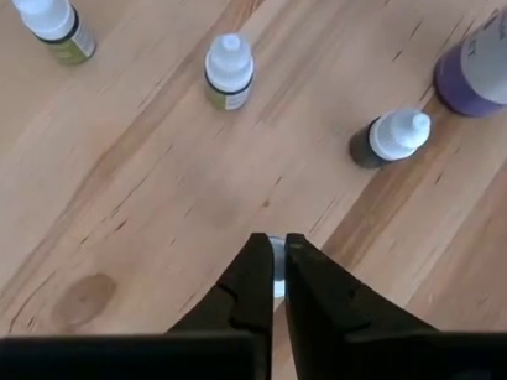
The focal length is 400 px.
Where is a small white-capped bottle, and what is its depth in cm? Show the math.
Position in the image: (228, 61)
Endpoints: (205, 71), (254, 71)
Span in pixels = 254 − 205 = 49 px
Actual span ≈ 1.8 cm
Depth = focal length × actual span ÷ span in pixels = 400 × 1.8 ÷ 49 = 14.7 cm
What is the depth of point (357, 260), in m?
0.172
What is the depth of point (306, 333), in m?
0.077
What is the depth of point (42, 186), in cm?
16.9
